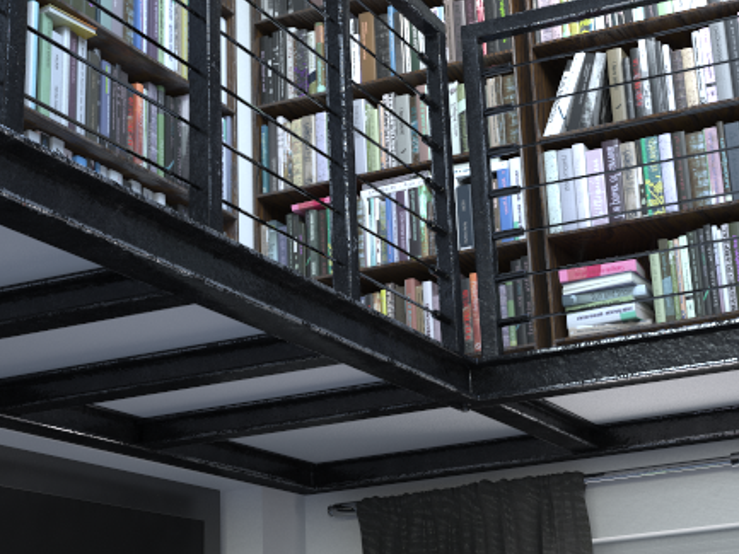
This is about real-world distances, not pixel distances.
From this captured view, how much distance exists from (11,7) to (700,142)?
2362 mm

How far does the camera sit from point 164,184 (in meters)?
3.60

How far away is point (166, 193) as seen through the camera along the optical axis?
3.65 meters

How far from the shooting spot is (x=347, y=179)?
117 inches

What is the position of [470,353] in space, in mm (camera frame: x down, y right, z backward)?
(209, 275, -4127)

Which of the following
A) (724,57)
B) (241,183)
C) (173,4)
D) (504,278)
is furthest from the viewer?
(241,183)

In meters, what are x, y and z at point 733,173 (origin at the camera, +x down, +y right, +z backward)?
(-0.28, 0.97, -3.95)

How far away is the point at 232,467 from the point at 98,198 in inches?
77.1

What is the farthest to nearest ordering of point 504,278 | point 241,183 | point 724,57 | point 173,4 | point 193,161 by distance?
point 241,183, point 724,57, point 173,4, point 504,278, point 193,161

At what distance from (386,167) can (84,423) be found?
1.28 m

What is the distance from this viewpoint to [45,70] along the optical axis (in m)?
3.25

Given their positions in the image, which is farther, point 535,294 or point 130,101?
point 535,294

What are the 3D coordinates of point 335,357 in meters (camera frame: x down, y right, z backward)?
(0.15, -0.06, -2.90)

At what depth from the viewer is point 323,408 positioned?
356 centimetres

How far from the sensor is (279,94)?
4649mm

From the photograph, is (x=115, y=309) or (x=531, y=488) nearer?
(x=115, y=309)

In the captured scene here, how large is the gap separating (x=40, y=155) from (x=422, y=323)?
7.46ft

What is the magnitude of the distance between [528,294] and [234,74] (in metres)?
0.98

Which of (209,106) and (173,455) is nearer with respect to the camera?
(209,106)

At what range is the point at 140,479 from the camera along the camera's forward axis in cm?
403

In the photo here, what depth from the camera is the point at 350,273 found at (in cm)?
292

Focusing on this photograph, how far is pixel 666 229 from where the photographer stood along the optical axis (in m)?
4.08

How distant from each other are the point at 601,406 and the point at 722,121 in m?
0.88
